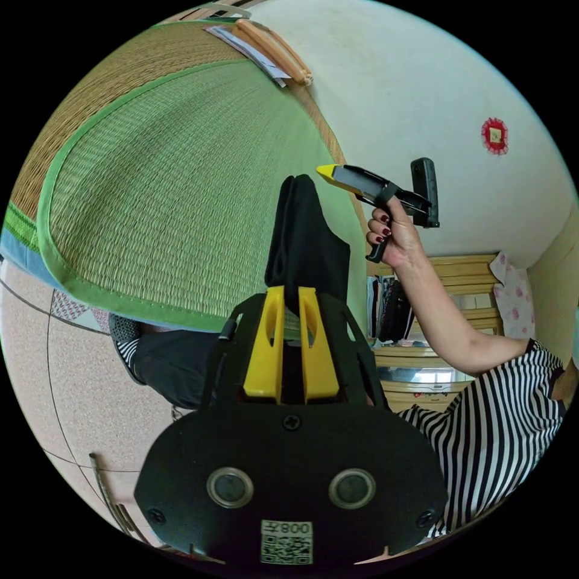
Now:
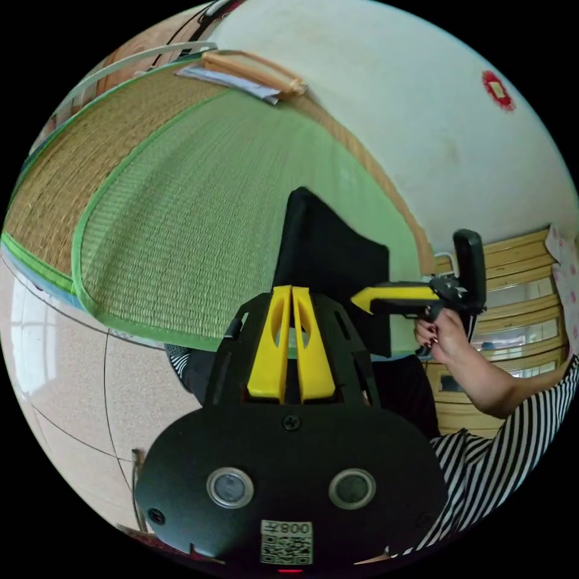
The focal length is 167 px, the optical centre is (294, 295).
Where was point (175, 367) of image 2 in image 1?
[123, 354]
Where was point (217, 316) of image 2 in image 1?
[218, 291]
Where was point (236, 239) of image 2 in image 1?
[239, 210]
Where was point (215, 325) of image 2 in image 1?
[216, 302]
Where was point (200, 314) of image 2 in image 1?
[201, 287]
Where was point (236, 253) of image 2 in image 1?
[238, 225]
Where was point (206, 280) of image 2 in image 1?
[209, 249]
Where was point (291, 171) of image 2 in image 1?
[285, 157]
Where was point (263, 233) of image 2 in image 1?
[261, 211]
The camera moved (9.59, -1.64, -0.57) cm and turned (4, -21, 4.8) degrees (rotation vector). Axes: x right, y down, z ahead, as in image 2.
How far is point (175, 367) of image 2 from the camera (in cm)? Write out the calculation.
In image 1: (123, 354)
Lens distortion: too large to triangulate
Depth ~ 66.3 cm
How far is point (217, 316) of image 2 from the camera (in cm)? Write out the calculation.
In image 1: (218, 291)
Lens distortion: small
With the camera's turn undone = (218, 291) rotated by (-4, 21, -4.8) degrees = (284, 306)
Shift in x = 284 - 217 = 67 px
Pixels from centre = 284 - 294 = -10 px
Depth = (focal length * move right - pixels from centre * move ahead) / shift = (167 * 9.59 - (-10) * (-0.57)) / 67 = (1601.53 - 5.7) / 67 = 1595.83 / 67 = 23.8 cm
